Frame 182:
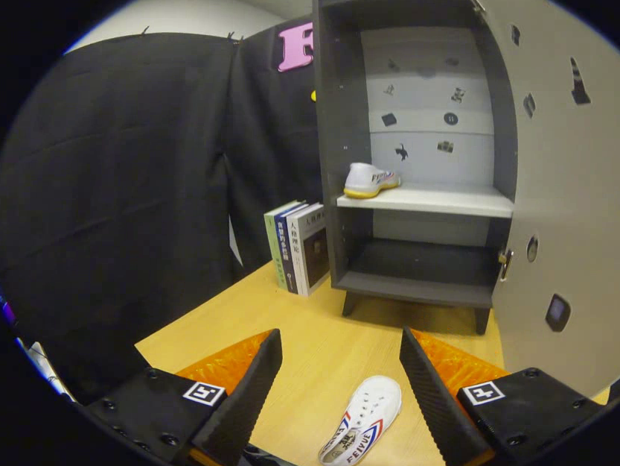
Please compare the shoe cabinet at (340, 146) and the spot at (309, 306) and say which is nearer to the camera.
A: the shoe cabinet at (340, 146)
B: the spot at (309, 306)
A: the shoe cabinet at (340, 146)
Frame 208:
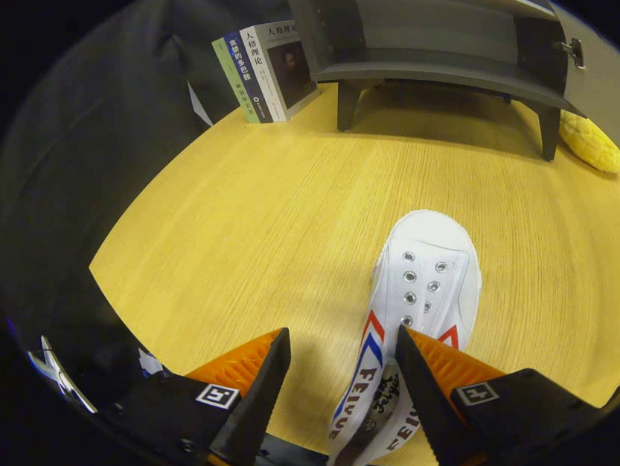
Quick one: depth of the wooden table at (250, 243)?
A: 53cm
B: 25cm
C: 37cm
B: 25cm
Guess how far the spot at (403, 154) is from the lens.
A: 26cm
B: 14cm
A: 26cm
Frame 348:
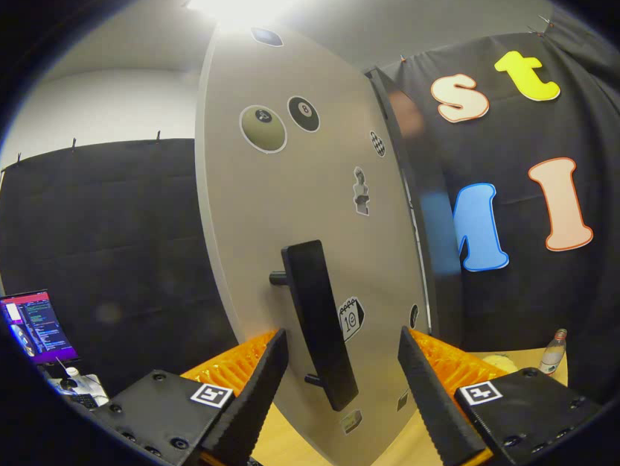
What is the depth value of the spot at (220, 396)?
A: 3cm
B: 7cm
B: 7cm
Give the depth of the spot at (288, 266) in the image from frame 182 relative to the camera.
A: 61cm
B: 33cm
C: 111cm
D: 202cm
A: 61cm
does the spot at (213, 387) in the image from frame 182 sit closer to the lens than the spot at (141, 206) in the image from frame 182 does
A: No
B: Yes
B: Yes
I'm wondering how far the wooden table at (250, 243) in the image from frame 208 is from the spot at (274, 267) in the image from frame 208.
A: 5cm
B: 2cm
A: 5cm
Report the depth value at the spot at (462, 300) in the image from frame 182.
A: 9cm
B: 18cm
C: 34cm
C: 34cm
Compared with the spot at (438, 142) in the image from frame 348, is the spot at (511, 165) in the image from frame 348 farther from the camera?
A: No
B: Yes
A: No
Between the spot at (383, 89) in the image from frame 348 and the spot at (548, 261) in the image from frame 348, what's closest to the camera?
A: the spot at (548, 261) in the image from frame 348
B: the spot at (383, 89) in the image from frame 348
B: the spot at (383, 89) in the image from frame 348
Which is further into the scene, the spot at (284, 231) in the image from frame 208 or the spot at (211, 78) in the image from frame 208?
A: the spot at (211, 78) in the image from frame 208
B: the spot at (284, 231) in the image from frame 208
A: the spot at (211, 78) in the image from frame 208
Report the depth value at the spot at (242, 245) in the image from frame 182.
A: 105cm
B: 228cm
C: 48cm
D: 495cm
A: 105cm
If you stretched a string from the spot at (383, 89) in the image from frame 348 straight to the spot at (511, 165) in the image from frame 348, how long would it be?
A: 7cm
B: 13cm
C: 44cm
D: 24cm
C: 44cm
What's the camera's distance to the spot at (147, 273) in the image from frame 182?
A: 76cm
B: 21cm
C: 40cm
A: 76cm
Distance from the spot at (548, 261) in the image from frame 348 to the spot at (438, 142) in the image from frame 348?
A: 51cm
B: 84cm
A: 51cm
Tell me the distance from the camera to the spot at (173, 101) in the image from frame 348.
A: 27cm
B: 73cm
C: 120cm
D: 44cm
C: 120cm
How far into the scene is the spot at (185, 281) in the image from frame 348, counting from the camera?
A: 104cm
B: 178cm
A: 104cm
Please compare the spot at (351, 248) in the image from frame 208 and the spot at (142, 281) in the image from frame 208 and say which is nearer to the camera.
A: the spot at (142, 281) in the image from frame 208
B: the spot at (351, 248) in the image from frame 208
B: the spot at (351, 248) in the image from frame 208
